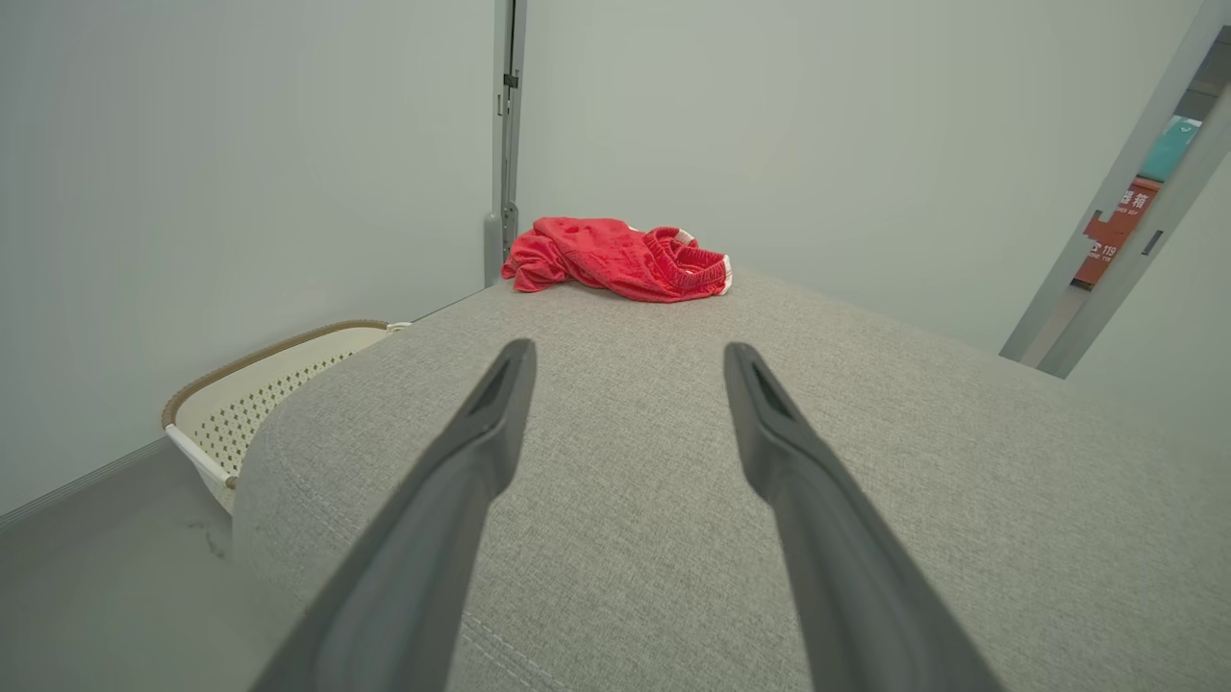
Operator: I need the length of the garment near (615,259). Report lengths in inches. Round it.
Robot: about 9 in
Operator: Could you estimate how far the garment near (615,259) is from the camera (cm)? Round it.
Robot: about 43 cm
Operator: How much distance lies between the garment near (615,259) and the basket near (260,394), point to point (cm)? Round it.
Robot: about 55 cm
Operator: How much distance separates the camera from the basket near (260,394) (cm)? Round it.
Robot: about 63 cm
